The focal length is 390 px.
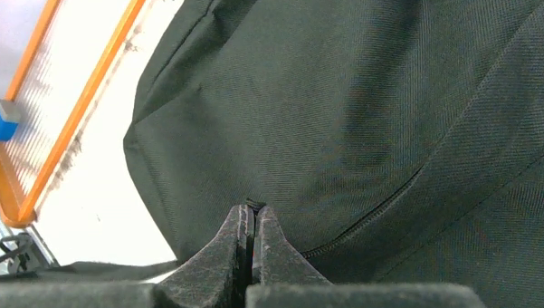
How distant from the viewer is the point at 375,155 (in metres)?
0.194

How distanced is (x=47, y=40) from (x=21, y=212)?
250 millimetres

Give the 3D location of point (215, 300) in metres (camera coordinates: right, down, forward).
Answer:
(-0.009, 0.023, 0.061)

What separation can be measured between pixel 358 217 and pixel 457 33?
9.8 centimetres

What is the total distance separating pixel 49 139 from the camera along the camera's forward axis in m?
0.547

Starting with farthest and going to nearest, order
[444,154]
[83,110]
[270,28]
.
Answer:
[83,110] → [270,28] → [444,154]

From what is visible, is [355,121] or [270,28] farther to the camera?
[270,28]

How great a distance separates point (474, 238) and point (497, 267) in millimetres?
16

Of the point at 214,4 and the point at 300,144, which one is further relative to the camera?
the point at 214,4

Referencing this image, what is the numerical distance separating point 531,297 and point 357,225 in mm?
83

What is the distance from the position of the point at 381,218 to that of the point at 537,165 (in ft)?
0.238

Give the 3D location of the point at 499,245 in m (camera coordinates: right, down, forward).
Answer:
(0.107, 0.043, 0.182)

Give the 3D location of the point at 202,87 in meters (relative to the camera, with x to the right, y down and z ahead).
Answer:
(-0.048, -0.045, 0.269)

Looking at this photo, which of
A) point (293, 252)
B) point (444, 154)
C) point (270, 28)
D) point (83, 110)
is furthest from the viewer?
point (83, 110)

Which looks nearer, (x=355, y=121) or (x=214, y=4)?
(x=355, y=121)

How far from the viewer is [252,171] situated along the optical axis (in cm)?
23.4

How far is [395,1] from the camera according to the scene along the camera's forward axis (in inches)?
7.91

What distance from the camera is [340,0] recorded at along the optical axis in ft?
0.691

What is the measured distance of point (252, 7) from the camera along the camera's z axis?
9.89 inches

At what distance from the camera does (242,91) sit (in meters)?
0.247

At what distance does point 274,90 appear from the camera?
23.2 centimetres

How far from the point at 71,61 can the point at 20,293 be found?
1.868 ft

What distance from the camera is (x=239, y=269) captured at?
0.088 metres
